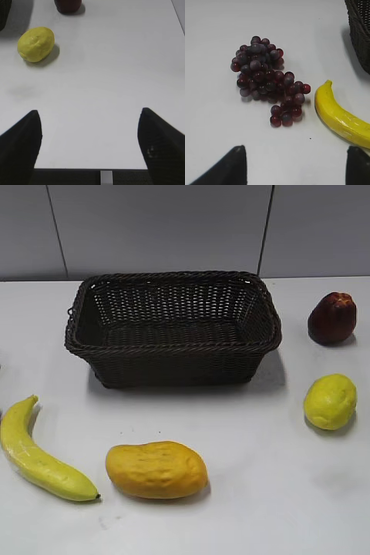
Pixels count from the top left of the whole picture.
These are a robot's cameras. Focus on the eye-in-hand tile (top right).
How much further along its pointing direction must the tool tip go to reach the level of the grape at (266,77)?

around 0.292 m

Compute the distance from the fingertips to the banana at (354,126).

around 0.265 m

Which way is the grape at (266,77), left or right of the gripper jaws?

left

